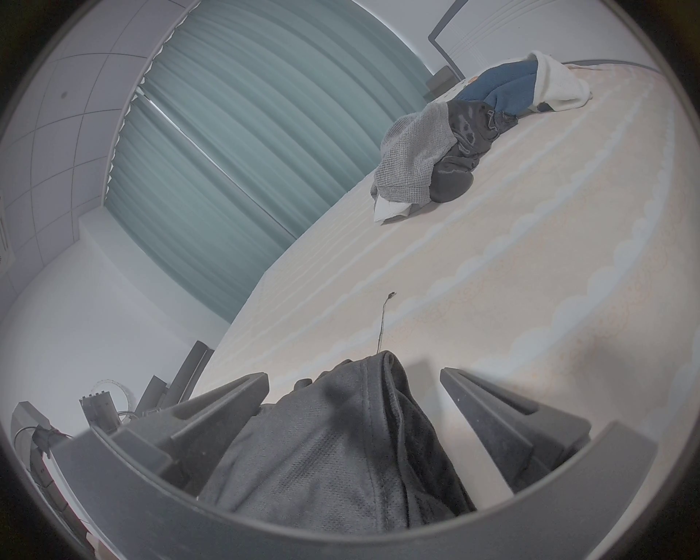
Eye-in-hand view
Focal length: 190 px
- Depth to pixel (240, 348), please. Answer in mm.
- Around 492 millimetres
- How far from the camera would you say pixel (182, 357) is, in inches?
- Around 68.7 inches
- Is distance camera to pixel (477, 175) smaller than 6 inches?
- No
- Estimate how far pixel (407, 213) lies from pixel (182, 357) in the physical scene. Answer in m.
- Around 2.814 metres
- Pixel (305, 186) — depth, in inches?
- Around 53.3 inches
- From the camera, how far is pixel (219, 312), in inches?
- Around 84.5 inches
